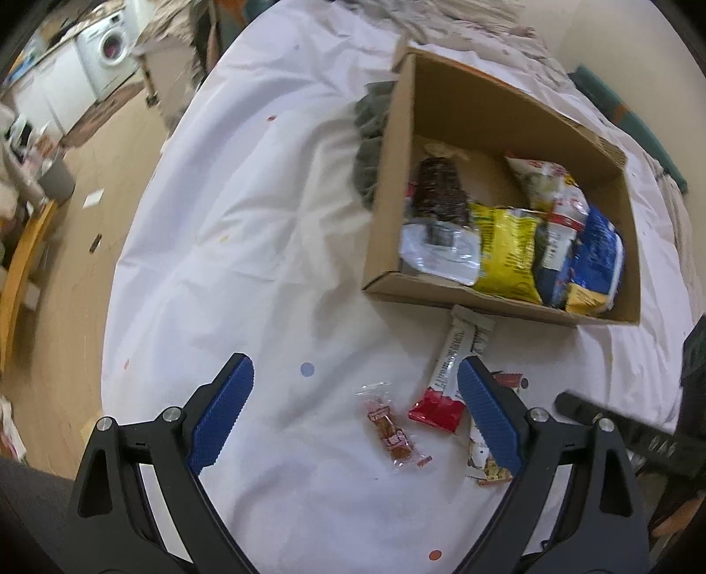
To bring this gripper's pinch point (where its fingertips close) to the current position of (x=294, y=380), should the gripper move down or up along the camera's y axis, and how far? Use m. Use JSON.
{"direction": "down", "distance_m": 0.035}

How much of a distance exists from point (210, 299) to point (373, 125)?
24.6 centimetres

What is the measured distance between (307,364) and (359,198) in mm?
161

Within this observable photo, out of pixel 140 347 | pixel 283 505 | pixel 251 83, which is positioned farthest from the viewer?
pixel 251 83

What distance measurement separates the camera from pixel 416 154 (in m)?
0.249

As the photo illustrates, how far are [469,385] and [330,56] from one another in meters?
0.497

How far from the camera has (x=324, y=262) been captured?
0.724 feet

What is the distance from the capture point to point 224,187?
240mm

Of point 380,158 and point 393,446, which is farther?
point 380,158

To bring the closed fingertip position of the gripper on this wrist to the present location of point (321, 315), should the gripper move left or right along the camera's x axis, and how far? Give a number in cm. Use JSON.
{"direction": "left", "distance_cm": 2.5}

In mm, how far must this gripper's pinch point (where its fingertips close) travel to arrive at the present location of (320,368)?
67

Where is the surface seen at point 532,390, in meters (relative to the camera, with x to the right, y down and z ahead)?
(0.168, 0.102, 0.203)

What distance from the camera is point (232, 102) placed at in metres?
0.245

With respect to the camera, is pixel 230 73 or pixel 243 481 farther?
pixel 230 73

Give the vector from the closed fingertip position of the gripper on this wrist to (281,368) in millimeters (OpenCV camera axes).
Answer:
(-52, 26, 53)

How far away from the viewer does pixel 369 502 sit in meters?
0.149

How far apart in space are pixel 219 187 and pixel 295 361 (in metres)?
0.187

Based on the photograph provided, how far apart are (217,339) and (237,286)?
45mm

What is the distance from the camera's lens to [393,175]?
0.529 feet

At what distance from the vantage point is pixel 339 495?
0.489 feet

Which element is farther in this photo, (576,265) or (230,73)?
(230,73)

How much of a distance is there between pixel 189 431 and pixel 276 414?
121mm

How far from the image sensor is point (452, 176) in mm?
229

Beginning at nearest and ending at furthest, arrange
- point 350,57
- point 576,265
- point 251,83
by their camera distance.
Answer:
point 576,265, point 251,83, point 350,57

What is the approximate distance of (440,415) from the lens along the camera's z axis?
0.175 metres

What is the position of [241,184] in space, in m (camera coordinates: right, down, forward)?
(-0.113, -0.098, 0.242)

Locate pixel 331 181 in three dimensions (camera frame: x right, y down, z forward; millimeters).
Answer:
(-23, -101, 259)
